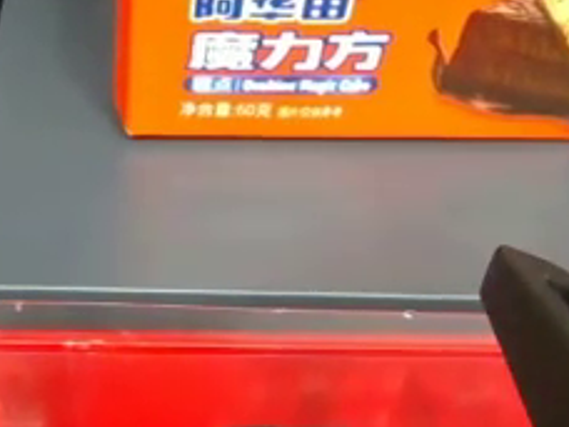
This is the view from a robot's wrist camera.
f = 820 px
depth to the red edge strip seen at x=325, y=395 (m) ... 0.206
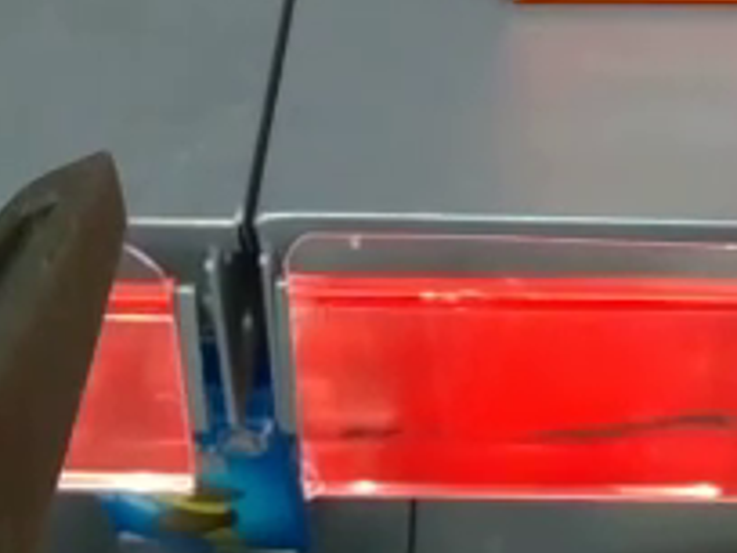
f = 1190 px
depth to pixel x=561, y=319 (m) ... 0.197
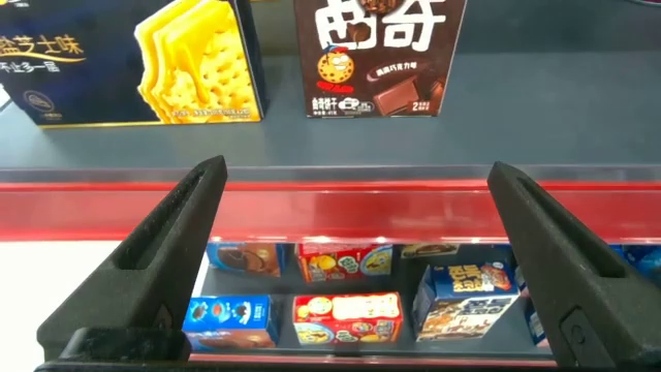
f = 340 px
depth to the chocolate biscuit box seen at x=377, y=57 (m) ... 0.186
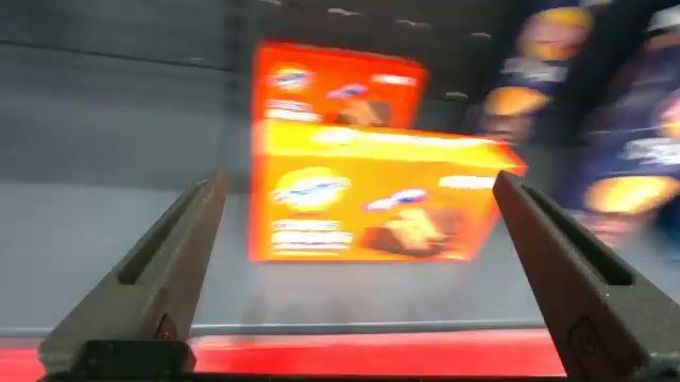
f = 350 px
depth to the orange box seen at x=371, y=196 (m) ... 0.251
